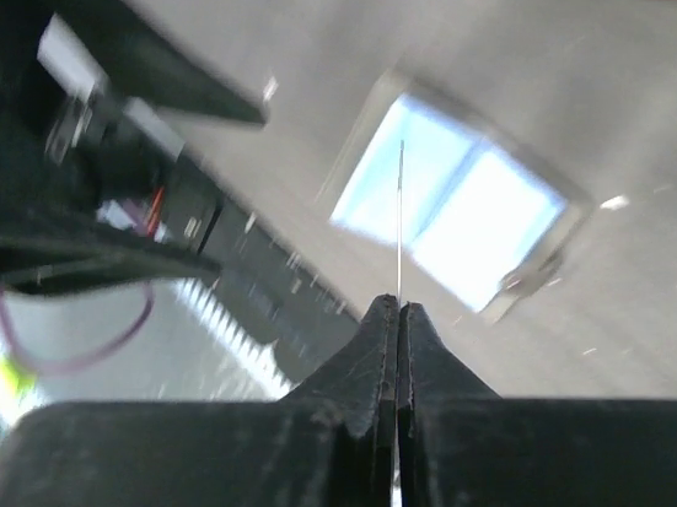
[request] Need to know if pixel (71, 262) is further from the camera than pixel (532, 387).
1) Yes 2) No
[reply] 2
[request] Need to know if pixel (597, 114) is further from the camera than pixel (449, 228).
1) Yes 2) No
[reply] 2
[request] Need to know if pixel (268, 268) is further from the camera than pixel (524, 145).
1) No 2) Yes
[reply] 2
[request] Camera distance of pixel (192, 233)?
1) 74.5 centimeters 2) 52.3 centimeters 3) 150.9 centimeters 4) 106.0 centimeters
[reply] 2
